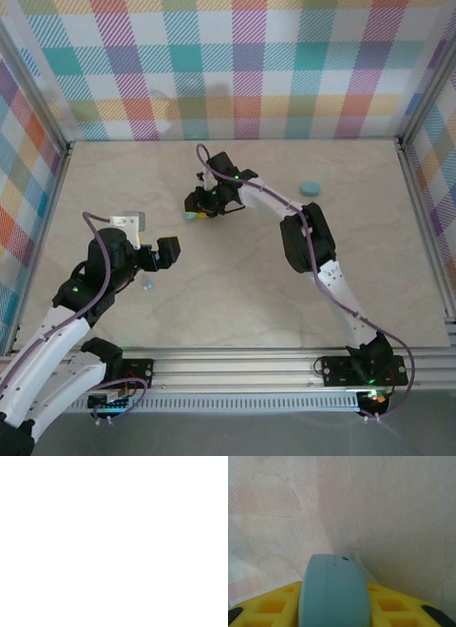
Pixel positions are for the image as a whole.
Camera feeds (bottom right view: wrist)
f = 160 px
From where this photo was taken, how far away is the light-blue charging case at pixel 334,593? (in m) Round it. Use a full sentence.
The depth at the light-blue charging case at pixel 334,593 is 0.06m.
